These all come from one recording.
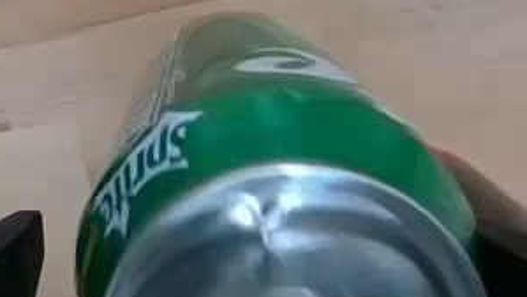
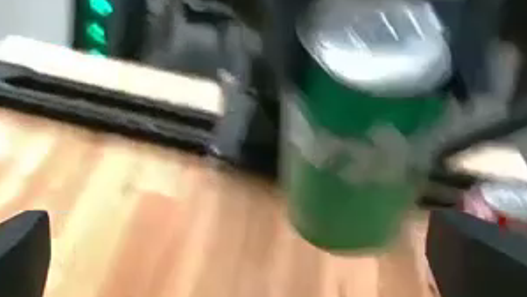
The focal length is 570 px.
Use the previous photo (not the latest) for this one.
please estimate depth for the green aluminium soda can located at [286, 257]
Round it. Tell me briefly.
That's 3 inches.
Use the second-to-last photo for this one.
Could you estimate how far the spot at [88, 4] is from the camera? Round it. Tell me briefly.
Around 7 inches.
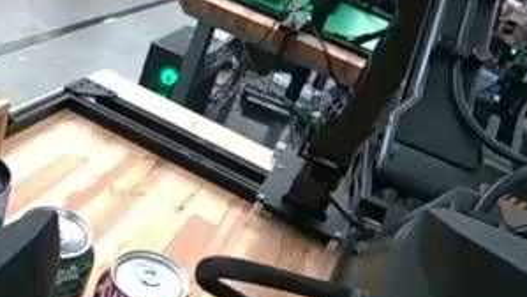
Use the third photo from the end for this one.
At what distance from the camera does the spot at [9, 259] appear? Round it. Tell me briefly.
It's 3 inches away.
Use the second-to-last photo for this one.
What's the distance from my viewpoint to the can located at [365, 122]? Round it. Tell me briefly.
It's about 9 inches away.
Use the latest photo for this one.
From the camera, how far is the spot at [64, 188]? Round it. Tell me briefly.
Its depth is about 25 inches.
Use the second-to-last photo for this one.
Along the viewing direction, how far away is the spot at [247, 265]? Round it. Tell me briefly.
Somewhere near 22 inches.
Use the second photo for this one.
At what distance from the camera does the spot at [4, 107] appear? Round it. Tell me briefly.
Depth: 27 inches.
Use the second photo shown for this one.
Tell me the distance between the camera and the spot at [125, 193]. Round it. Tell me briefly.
24 inches.
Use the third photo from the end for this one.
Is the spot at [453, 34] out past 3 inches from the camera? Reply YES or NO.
YES
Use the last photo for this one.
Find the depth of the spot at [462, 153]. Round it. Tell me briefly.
Somewhere near 15 inches.
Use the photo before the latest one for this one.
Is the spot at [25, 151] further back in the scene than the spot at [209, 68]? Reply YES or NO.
NO
